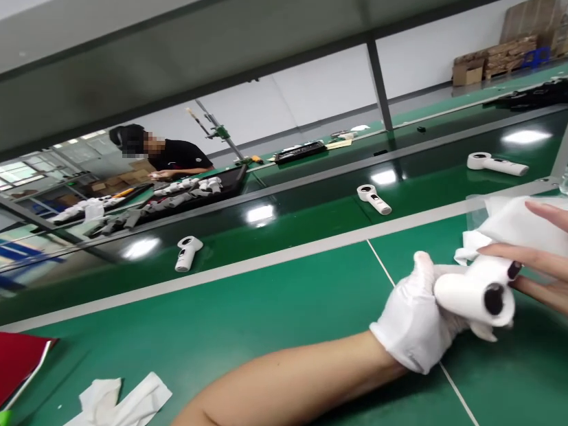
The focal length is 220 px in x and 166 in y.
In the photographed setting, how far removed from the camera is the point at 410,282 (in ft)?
0.62

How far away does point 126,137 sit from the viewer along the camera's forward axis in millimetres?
1421

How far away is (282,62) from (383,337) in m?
1.08

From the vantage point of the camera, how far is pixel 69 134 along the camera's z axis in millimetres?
977

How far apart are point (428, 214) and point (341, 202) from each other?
0.23m

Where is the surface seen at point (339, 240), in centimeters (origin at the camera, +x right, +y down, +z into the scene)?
(10.8, 7.0, 41.2)

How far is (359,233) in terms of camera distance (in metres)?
0.41

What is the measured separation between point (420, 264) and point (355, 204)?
1.196 ft

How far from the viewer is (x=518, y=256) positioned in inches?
6.17

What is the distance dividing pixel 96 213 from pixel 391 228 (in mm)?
1697

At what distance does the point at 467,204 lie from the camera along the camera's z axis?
0.36 m

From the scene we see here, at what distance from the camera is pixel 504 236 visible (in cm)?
16.6

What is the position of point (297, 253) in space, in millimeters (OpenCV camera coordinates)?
(29, 99, 419)

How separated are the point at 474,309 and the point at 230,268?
15.41 inches

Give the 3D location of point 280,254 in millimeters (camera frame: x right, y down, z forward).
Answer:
(-3, 105, 431)

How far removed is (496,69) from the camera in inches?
154.80

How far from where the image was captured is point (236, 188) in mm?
978
